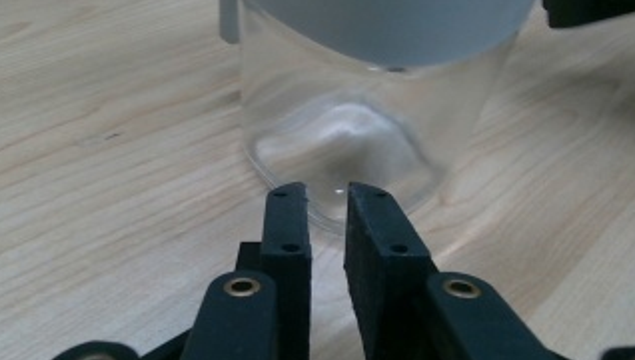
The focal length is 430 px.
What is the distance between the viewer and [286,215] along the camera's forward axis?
0.309ft

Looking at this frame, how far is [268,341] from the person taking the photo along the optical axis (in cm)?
5.8

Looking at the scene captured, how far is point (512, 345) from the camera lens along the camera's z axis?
5.9cm

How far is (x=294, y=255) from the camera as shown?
0.079m

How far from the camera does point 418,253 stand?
7.8 centimetres

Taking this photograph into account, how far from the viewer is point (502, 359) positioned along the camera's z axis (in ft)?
0.186

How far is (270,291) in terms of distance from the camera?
6.9 centimetres

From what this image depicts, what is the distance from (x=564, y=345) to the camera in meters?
0.193

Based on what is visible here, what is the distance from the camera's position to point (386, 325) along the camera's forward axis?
0.261ft
